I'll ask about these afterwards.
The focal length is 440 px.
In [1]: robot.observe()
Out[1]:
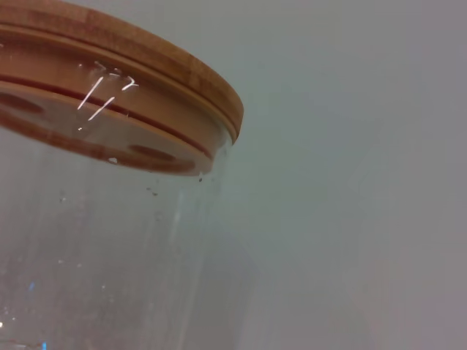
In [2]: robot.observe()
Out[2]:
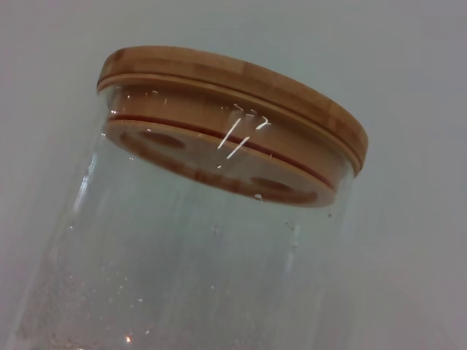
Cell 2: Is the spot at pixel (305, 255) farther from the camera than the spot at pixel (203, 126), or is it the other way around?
spot at pixel (305, 255)

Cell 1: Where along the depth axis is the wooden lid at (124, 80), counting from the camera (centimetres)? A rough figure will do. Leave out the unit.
17

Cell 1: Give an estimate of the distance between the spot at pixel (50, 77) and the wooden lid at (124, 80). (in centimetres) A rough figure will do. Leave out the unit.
3

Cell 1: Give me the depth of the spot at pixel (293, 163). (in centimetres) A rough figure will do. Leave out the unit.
35

